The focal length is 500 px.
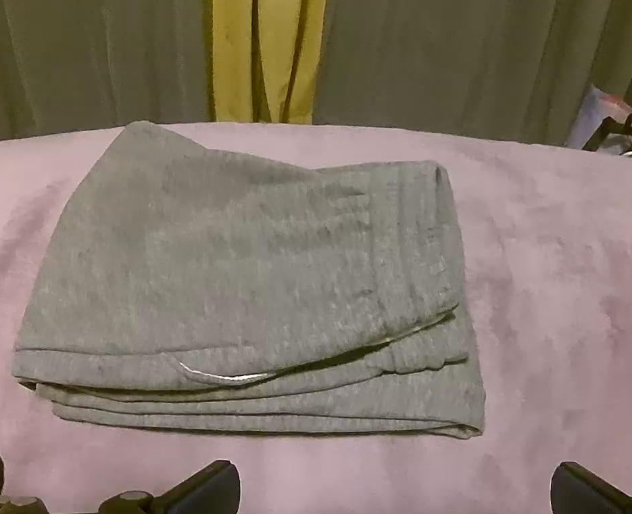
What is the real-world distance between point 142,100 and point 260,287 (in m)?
1.159

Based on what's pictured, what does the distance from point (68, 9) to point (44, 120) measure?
14.45 inches

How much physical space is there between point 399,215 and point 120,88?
3.869 ft

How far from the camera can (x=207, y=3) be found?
1115mm

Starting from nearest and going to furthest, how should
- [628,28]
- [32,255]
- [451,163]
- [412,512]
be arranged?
[412,512] < [32,255] < [451,163] < [628,28]

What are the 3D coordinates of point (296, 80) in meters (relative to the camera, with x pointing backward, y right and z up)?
(-1.323, -0.065, 0.485)

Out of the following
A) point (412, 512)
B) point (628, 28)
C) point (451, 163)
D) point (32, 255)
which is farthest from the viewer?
point (628, 28)

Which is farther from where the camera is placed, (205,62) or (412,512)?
(205,62)

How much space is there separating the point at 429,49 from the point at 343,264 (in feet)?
3.565

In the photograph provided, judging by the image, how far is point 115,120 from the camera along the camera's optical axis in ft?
4.427

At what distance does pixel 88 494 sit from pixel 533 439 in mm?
338

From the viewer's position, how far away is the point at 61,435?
0.327 meters

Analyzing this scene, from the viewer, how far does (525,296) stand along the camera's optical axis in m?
0.440

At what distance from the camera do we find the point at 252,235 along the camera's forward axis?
396 mm

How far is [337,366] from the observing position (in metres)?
0.333

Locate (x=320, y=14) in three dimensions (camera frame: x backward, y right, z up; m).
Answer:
(-1.187, -0.010, 0.626)

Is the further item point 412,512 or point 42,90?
point 42,90

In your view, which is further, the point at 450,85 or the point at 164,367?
the point at 450,85

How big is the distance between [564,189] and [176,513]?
23.76 inches

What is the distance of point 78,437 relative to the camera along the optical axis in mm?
328

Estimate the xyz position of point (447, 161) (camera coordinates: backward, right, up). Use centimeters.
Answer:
(-60.2, 15.9, 12.2)

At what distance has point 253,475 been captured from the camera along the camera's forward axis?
1.057ft

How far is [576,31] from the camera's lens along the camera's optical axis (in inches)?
45.65
